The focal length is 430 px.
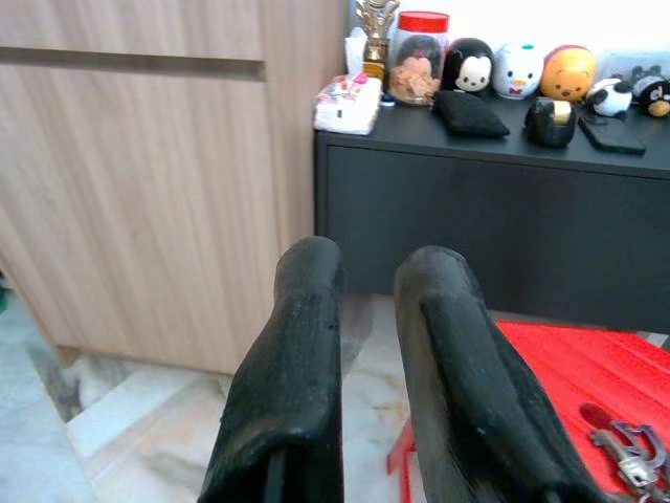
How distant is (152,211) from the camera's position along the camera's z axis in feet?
2.097

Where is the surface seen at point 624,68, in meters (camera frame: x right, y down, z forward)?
(0.625, -0.382, 0.913)

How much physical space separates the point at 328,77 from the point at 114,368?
78.7 cm

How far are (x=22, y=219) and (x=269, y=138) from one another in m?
0.475

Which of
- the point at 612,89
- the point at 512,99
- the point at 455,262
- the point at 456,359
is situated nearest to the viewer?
the point at 456,359

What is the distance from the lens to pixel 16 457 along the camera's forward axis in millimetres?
801

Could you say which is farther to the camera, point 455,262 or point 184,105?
point 184,105

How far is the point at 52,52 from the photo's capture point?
517mm

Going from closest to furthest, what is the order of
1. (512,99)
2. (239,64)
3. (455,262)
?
(455,262)
(239,64)
(512,99)

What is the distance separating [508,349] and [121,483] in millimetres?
918

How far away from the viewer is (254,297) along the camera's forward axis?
2.337 ft

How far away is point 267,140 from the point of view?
53.5cm

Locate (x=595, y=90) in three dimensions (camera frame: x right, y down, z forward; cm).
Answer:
(51.1, -30.4, 83.1)

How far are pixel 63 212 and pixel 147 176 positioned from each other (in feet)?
0.612

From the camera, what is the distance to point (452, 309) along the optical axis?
0.238 feet

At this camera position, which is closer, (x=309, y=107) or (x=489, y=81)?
(x=309, y=107)

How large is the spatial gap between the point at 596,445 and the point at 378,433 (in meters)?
0.522

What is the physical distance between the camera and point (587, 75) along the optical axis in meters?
0.843

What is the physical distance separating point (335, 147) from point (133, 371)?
69.0 cm

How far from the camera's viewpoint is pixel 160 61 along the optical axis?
0.497 m

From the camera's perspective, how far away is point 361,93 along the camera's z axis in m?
0.693

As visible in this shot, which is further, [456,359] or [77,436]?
[77,436]

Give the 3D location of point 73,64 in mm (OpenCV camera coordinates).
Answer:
(-320, -221, 520)
